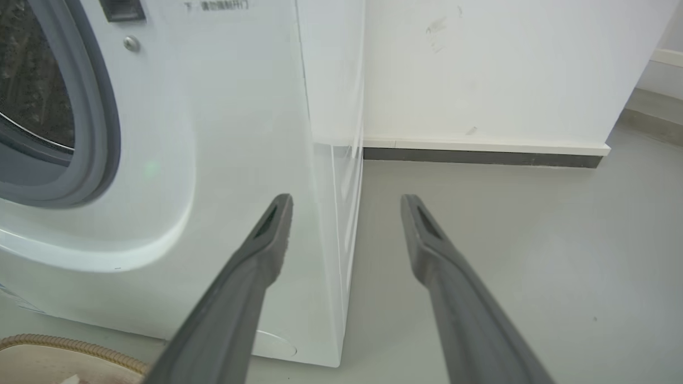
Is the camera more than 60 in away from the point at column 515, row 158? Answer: Nope.
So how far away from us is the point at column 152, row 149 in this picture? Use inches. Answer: 7.9 in.
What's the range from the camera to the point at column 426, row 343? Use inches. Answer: 17.6 in.
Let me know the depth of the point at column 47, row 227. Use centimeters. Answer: 29.8 cm.
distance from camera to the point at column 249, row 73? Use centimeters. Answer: 13.4 cm.
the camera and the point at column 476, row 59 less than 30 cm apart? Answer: Nope.
